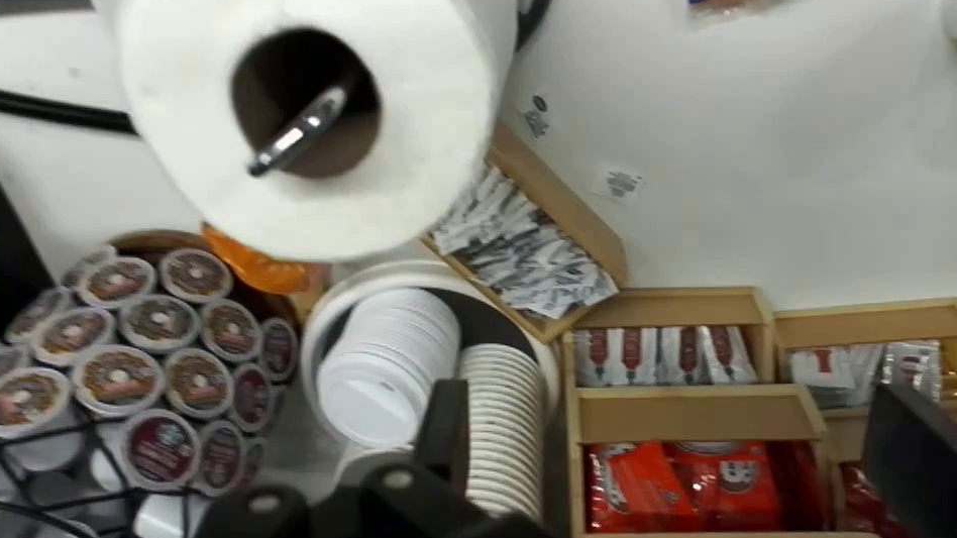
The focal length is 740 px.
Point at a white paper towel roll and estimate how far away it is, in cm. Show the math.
Location: (235, 40)
Endpoints: (132, 116), (494, 116)
Span in pixels = 494 - 132 = 362 px
True span ≈ 10.3 cm
Distance from the camera = focal length × true span / span in pixels = 740 × 10.3 / 362 = 21.1 cm
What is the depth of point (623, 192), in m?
0.572
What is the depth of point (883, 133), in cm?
54.4
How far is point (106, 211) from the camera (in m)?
0.590
